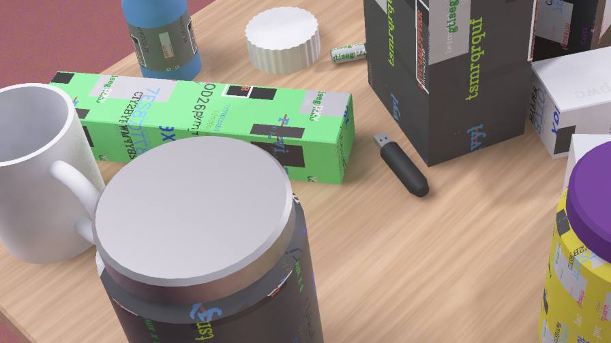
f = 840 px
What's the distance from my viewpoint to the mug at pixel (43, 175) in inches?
17.3

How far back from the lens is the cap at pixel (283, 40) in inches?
22.6

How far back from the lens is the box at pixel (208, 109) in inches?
20.0

